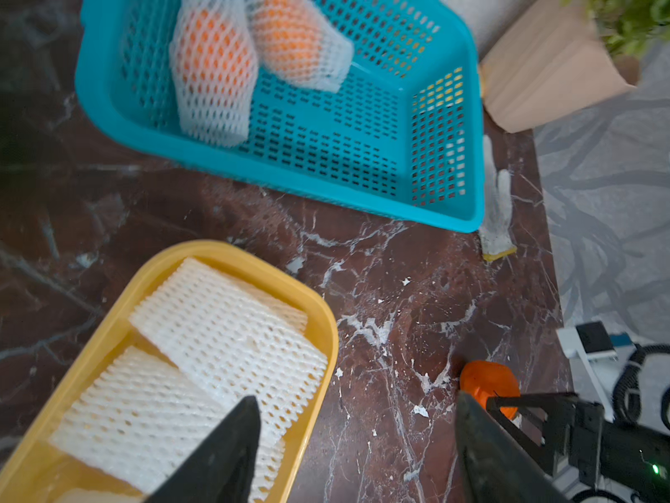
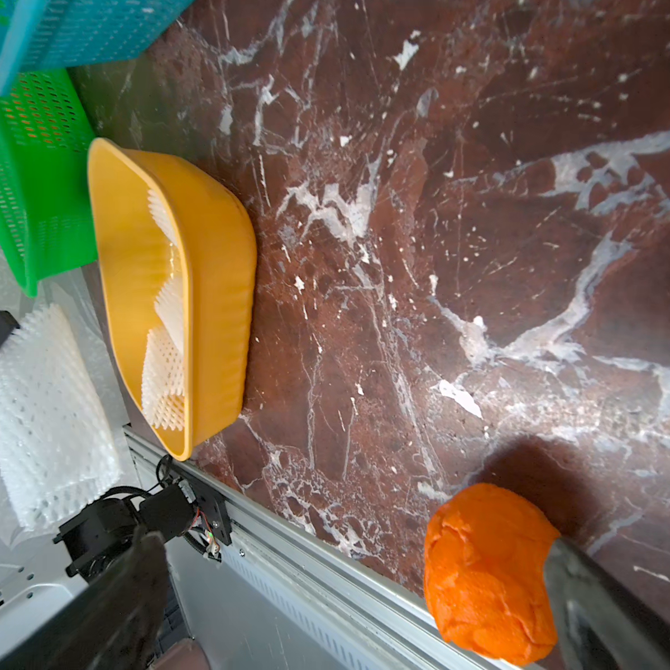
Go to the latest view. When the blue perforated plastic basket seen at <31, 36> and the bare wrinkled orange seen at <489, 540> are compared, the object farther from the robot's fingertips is the blue perforated plastic basket.
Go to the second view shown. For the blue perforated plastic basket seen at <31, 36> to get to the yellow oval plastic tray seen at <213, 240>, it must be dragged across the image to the right.
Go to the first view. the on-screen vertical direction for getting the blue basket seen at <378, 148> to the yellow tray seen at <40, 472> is down
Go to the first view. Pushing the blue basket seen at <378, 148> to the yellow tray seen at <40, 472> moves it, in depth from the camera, closer
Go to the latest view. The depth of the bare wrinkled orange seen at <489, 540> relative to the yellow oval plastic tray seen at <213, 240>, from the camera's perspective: closer.
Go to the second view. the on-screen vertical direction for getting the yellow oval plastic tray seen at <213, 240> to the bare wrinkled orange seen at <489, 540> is down
